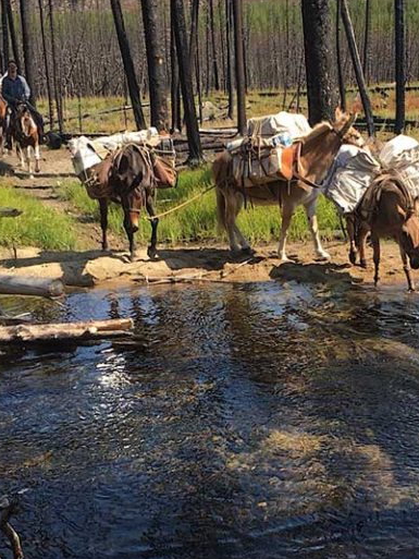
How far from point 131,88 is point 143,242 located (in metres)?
8.64

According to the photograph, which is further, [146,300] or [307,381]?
[146,300]

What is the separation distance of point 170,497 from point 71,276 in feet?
24.6

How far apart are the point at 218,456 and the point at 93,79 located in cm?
7148

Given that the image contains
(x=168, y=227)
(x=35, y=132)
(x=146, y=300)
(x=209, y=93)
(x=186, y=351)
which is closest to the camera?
(x=186, y=351)

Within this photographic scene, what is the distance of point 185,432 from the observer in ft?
21.7

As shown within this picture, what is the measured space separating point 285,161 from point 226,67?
33.8 meters

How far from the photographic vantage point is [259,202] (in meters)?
12.9

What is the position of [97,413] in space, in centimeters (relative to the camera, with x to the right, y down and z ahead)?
(-104, 125, 709)

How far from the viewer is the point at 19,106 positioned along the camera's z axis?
21397 millimetres

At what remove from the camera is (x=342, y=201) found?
443 inches

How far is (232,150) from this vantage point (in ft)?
41.4

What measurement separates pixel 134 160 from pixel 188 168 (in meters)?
6.37

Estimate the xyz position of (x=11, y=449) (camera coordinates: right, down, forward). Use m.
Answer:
(-1.66, 1.42, 6.37)

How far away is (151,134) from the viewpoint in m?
13.6

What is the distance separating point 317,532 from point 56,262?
29.8 feet

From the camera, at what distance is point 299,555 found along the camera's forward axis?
4554mm

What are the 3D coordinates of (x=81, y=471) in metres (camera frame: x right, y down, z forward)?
(-1.01, 1.50, 5.91)

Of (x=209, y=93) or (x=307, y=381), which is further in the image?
(x=209, y=93)

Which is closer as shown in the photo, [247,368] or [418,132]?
[247,368]

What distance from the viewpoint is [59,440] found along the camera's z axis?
650 cm

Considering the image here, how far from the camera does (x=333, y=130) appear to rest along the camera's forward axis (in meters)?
11.9

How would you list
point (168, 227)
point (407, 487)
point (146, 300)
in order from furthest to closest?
point (168, 227)
point (146, 300)
point (407, 487)
